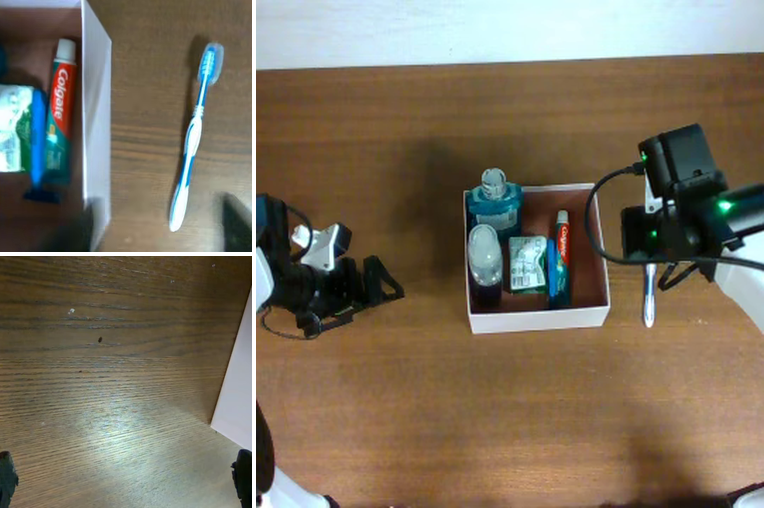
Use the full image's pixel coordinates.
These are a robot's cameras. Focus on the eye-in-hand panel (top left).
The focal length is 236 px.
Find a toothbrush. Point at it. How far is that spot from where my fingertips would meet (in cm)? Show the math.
Where the fingertips would meet: at (148, 210), depth ≈ 9.5 cm
Toothbrush: at (193, 135), depth ≈ 23.8 cm
Ahead = object depth − fingertip depth = 23.8 − 9.5 = 14.3 cm
Right of the fingertips ≈ 4.5 cm
Down from the fingertips ≈ -2.3 cm
Distance = √(ahead² + right² + down²) = √(14.3² + 4.5² + (-2.3)²) = 15.2 cm
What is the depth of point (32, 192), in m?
0.240
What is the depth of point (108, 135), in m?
0.237
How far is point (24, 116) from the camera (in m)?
0.223
